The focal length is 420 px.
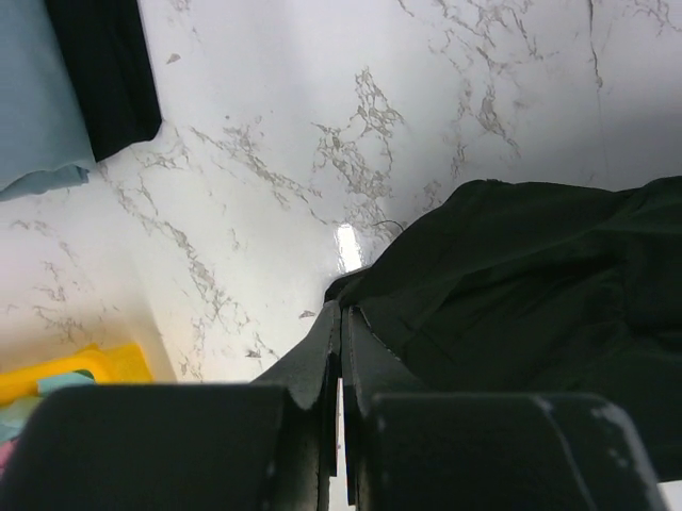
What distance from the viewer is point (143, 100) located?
0.328m

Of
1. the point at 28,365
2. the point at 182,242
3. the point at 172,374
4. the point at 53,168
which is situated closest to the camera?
the point at 53,168

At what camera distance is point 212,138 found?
0.331 metres

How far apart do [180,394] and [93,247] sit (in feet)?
1.312

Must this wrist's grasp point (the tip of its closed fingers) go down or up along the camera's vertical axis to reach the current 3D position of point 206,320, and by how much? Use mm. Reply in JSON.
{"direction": "down", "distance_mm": 38}

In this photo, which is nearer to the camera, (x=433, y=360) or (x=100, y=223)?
(x=433, y=360)

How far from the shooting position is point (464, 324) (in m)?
0.315

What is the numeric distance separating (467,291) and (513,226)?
59 millimetres

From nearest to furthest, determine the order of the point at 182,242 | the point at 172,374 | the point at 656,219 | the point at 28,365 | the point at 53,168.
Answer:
1. the point at 656,219
2. the point at 53,168
3. the point at 182,242
4. the point at 172,374
5. the point at 28,365

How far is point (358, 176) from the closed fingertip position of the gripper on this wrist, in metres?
0.186

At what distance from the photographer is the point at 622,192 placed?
27.8 cm

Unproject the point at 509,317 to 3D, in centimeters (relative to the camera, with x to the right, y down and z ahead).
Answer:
(12.0, 4.5, 30.8)

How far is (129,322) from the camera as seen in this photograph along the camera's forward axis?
1.249ft

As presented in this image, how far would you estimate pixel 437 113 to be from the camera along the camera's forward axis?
297mm

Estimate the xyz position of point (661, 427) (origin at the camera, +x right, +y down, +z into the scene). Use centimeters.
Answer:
(23.3, 12.6, 30.6)

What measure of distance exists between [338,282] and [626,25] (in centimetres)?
26.1

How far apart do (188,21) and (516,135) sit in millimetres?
259

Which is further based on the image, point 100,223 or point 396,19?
point 100,223

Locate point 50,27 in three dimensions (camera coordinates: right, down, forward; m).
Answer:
(-0.215, -0.167, 0.300)

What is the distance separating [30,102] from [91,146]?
48 millimetres

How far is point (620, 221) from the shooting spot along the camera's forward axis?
0.275 m

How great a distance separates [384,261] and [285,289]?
9.1cm

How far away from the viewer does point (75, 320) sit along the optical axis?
39.1 centimetres

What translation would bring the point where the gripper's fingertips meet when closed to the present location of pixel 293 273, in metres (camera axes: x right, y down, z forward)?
(-0.042, -0.006, 0.193)

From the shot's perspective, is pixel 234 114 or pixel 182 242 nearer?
pixel 234 114

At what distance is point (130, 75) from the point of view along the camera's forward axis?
32.3 cm

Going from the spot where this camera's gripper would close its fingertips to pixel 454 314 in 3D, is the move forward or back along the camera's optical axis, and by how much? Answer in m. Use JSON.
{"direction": "forward", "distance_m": 0.165}
